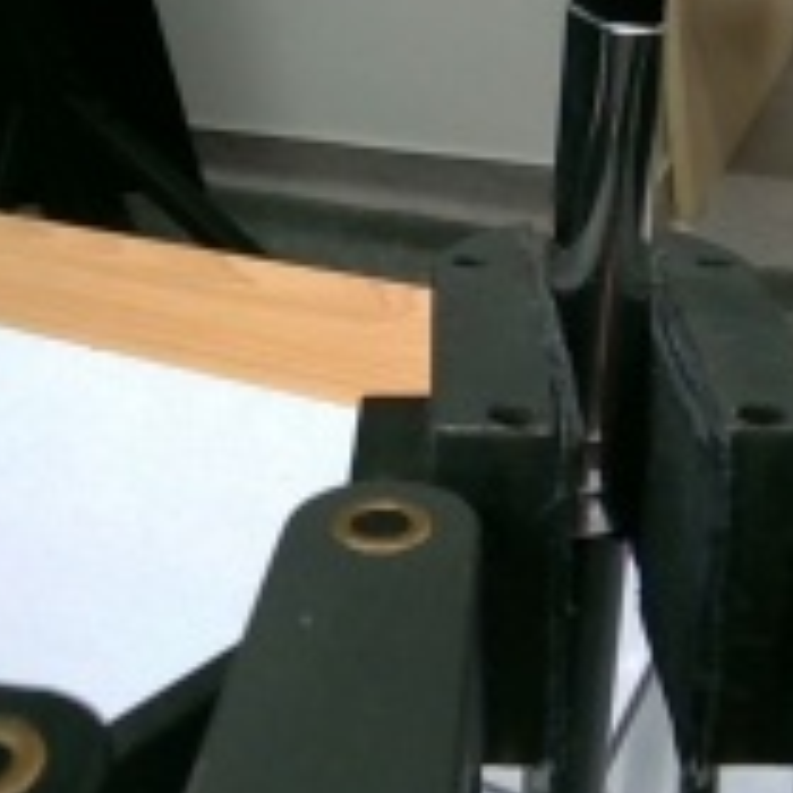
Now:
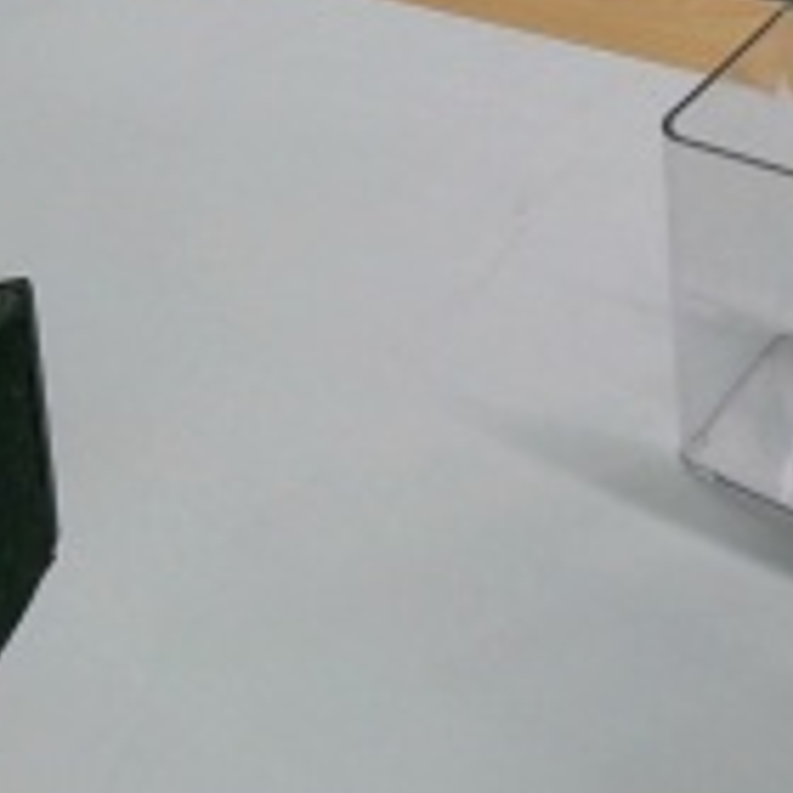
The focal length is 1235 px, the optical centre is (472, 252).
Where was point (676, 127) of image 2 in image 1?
hidden
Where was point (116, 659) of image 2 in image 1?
out of view
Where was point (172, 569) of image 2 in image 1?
out of view
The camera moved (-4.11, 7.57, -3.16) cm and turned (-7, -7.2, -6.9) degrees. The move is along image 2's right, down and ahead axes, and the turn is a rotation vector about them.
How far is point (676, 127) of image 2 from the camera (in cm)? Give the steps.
Same point in image 1: hidden, so can't triangulate
Depth ≈ 24.9 cm
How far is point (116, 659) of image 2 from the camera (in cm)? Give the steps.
Same point in image 1: out of view, so can't triangulate
Depth ≈ 28.7 cm
